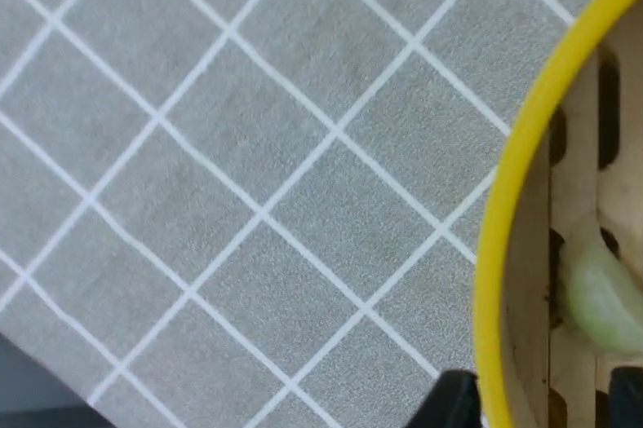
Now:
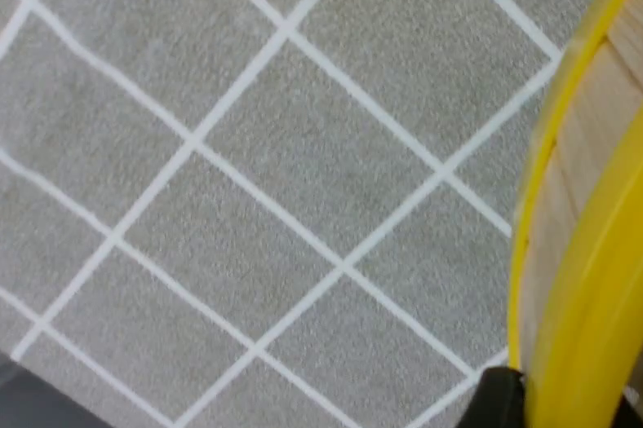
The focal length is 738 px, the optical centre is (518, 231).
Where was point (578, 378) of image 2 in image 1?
moved
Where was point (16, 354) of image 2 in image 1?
[95, 395]
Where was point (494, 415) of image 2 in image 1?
on the gripper
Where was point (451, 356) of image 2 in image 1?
hidden
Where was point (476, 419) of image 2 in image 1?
on the gripper
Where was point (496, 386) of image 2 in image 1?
on the gripper
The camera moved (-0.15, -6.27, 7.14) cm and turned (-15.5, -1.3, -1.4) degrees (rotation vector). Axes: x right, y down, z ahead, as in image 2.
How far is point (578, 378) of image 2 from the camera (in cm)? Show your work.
Same point in image 1: it moved, so can't triangulate
Estimated depth ~ 7.9 cm
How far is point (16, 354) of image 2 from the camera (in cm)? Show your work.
Same point in image 1: (95, 395)
Lens distortion: small
Corrected for the turn = (95, 395) rotated by (15.5, 1.3, 1.4) degrees = (124, 182)
Shift in y = 182 - 354 = -172 px
Pixels from centre = 182 - 231 = -49 px
Depth = (focal length * move down - pixels from centre * move ahead) / shift = (738 * (-6.27) - (-49) * 7.14) / (-172) = (-4627.26 - (-349.86)) / (-172) = -4277.4 / (-172) = 24.9 cm
